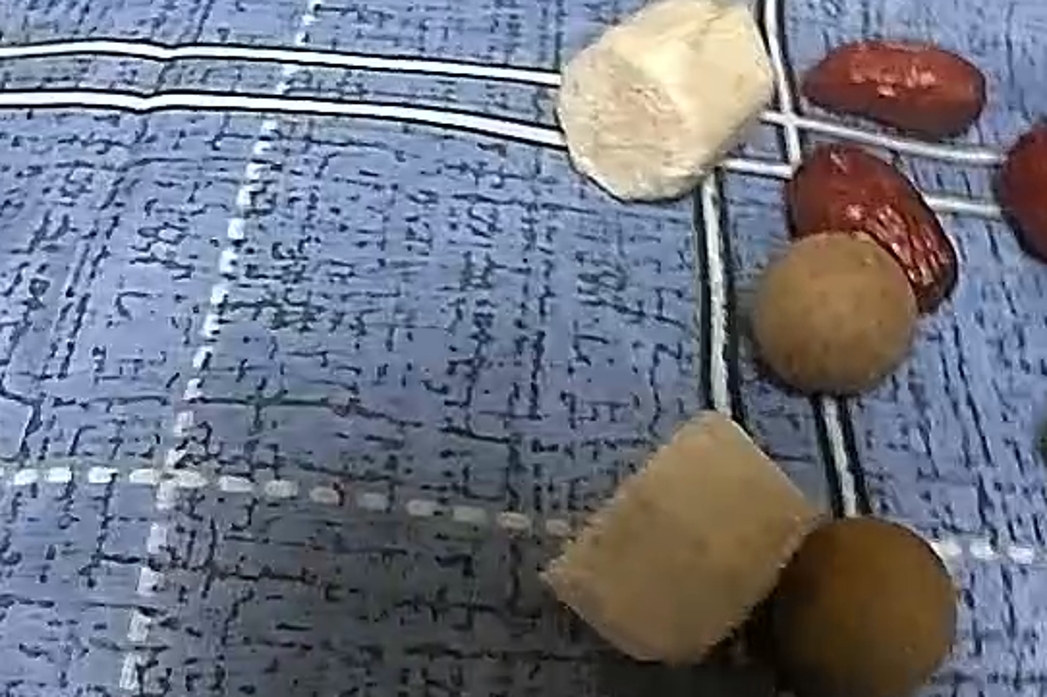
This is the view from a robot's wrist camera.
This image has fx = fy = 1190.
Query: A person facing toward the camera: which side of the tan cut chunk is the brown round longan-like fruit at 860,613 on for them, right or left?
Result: left
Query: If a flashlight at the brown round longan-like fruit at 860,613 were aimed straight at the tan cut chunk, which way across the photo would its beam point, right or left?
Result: left
